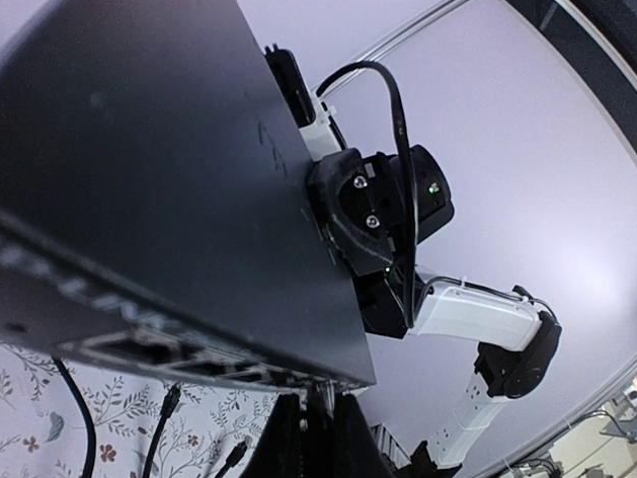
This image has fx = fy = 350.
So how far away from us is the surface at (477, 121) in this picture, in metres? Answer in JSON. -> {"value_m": 0.721}
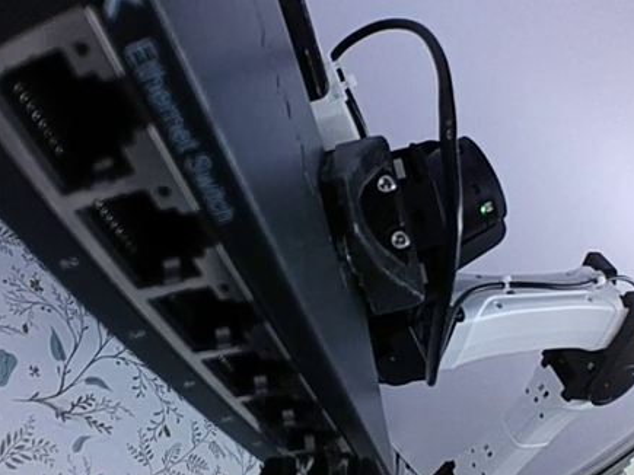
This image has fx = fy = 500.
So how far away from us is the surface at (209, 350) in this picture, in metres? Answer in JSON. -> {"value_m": 0.070}
